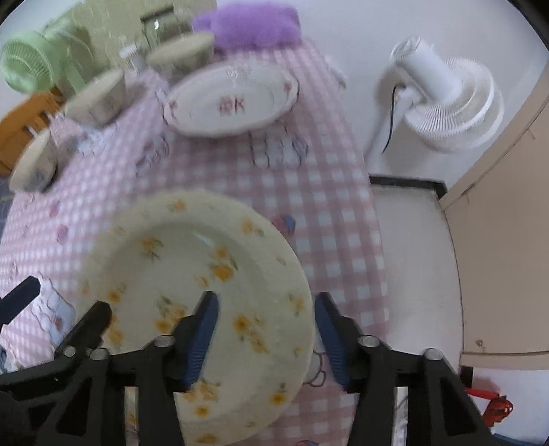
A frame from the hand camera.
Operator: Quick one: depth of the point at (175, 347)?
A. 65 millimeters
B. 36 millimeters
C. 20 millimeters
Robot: A
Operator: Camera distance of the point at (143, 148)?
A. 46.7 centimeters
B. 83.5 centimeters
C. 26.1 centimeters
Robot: C
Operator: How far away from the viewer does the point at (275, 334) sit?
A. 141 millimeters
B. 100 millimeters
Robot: A
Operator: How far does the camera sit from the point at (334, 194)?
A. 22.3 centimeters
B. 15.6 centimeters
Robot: A
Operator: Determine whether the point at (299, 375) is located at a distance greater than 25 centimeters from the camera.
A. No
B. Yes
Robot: A
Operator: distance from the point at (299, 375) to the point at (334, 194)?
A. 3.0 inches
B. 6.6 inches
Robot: B
